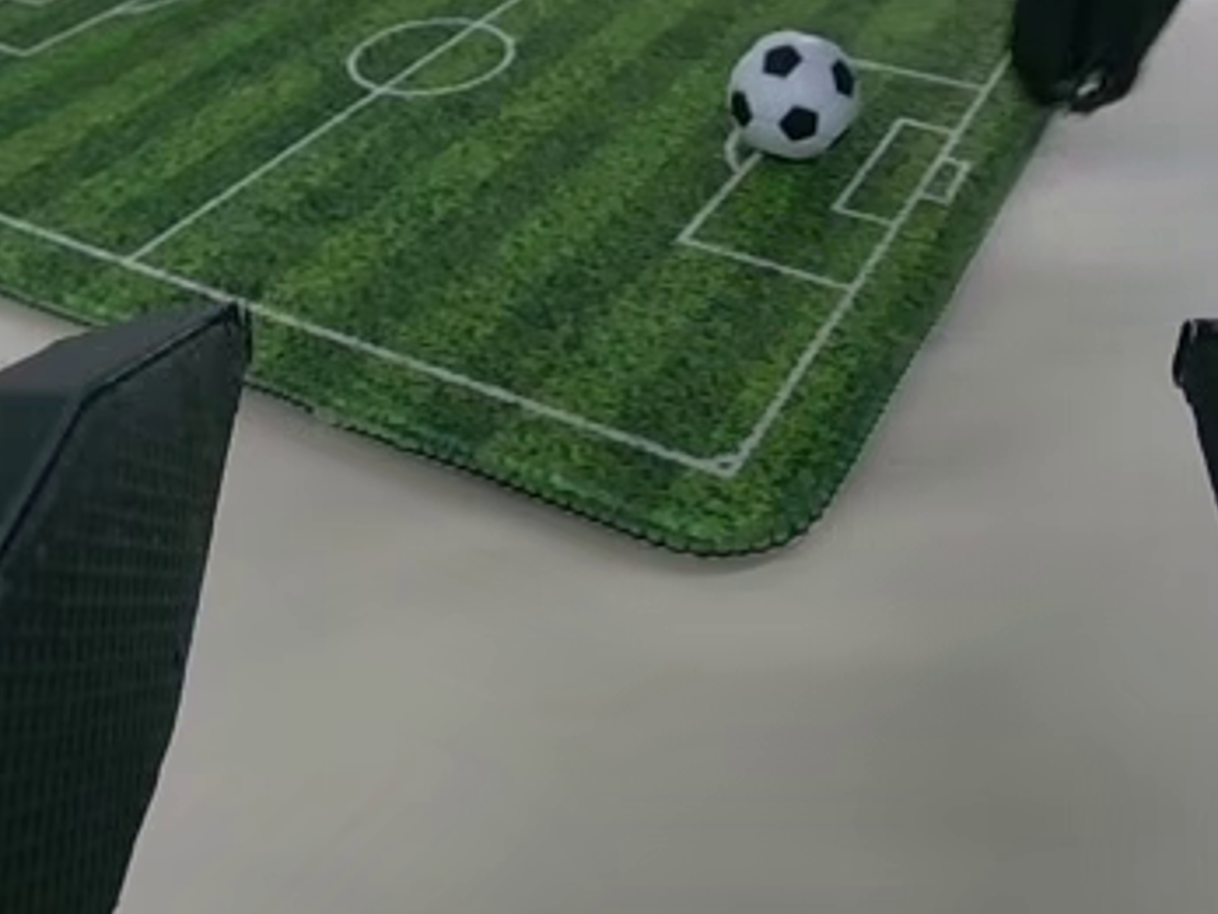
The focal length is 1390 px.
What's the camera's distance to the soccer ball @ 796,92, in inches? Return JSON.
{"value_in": 9.6}

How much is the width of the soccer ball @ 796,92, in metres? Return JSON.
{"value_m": 0.022}

